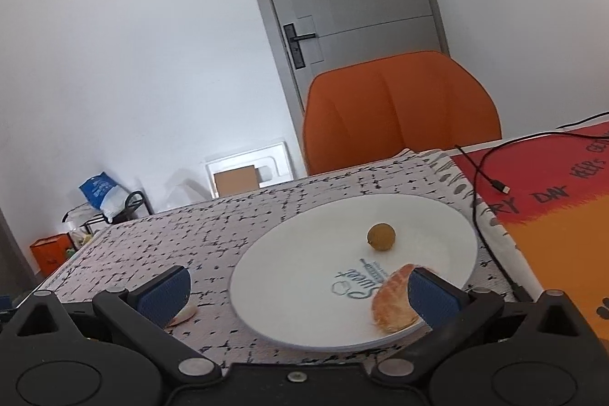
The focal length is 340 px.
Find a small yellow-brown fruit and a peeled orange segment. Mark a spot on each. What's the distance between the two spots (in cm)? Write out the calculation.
Small yellow-brown fruit: pixel (381, 236), depth ≈ 30.5 cm
Peeled orange segment: pixel (392, 306), depth ≈ 22.0 cm
Offset in the image plane ≈ 4.0 cm
Depth offset = 30.5 − 22.0 = 8.5 cm
Distance = √(offset in the image plane² + depth offset²) = √(4.0² + 8.5²) = 9.4 cm
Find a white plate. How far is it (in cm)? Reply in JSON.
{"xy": [288, 279], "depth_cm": 30.5}
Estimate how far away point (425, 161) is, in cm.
49.8
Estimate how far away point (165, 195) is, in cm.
196.4
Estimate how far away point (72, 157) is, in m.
1.92
